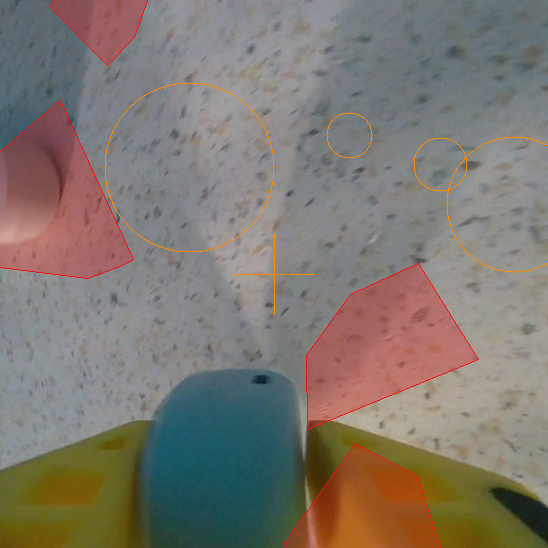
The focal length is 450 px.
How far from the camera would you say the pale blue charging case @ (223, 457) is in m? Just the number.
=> 0.070
